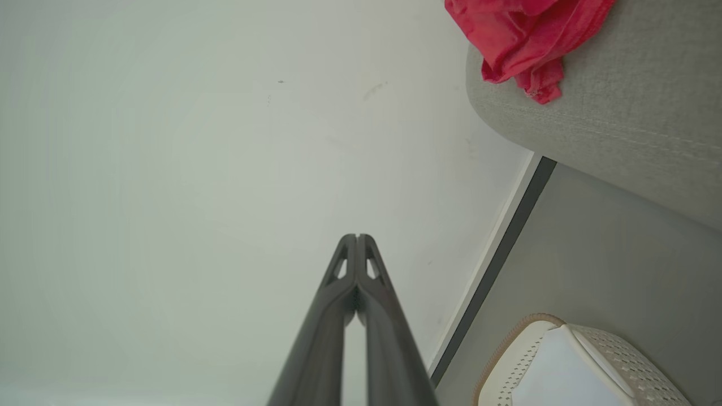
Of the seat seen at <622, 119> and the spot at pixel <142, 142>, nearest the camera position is the seat seen at <622, 119>.
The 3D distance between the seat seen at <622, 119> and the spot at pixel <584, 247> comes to 17.4 inches.
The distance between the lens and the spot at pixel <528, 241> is 25.4 inches.
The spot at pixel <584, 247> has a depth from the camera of 20.1 inches.
